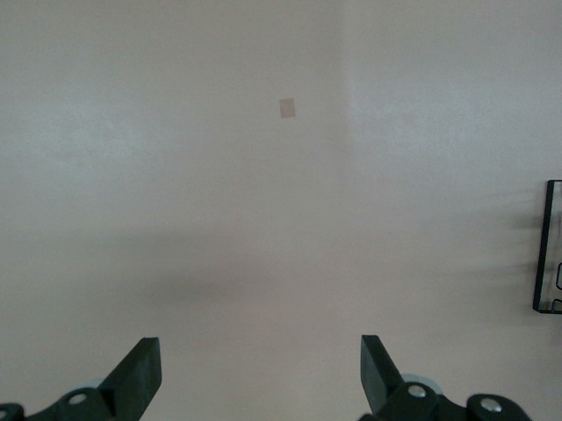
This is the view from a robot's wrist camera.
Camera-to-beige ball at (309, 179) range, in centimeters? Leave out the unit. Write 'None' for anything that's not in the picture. None
Estimate, in the real 3D scene, the distance from point (175, 216) to point (227, 158). Report lengths in centimeters. Leave out the unit. 13.5
What distance is point (133, 308) from the camera at, in centimeters? Leave out the unit. 60.4
